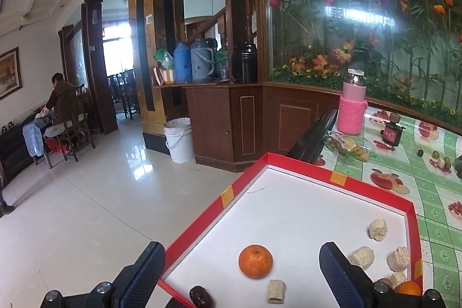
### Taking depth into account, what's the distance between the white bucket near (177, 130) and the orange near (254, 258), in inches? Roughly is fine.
70 in

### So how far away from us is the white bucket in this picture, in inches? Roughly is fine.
70 in

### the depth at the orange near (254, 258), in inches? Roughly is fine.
7 in

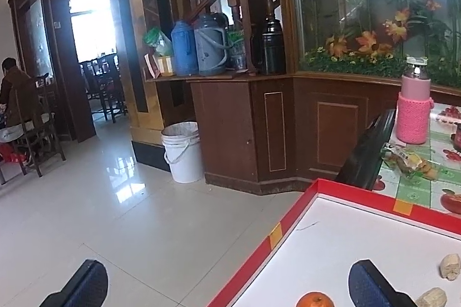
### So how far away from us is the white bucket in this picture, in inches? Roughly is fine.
75 in

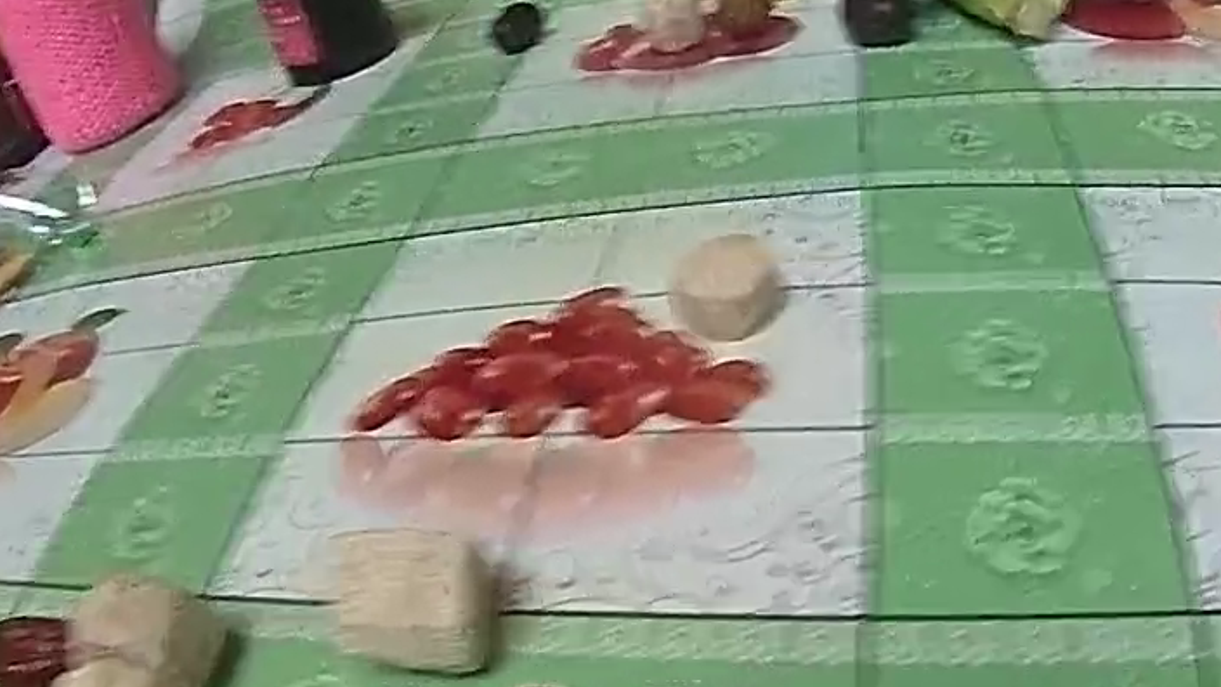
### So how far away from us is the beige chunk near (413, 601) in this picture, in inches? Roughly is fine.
7 in

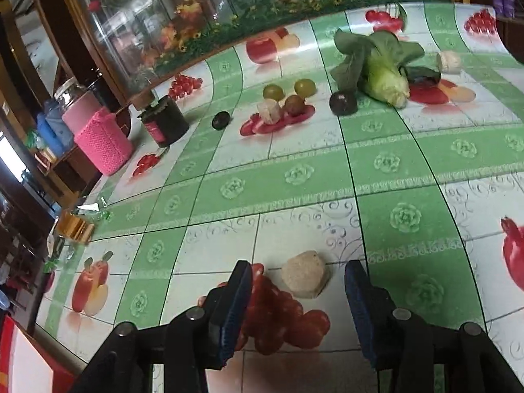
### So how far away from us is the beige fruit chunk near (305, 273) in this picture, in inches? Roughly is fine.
5 in

